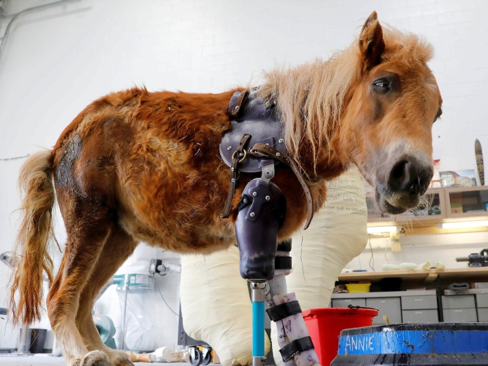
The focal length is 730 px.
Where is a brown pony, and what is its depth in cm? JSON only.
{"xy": [188, 172], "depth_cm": 182.2}
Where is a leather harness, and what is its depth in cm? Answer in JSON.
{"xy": [256, 144], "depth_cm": 176.1}
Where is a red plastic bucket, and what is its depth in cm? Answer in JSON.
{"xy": [333, 327], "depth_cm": 206.3}
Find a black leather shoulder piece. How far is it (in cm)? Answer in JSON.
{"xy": [253, 126], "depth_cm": 182.0}
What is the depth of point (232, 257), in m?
2.831
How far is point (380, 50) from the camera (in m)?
1.689
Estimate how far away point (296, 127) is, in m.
1.767
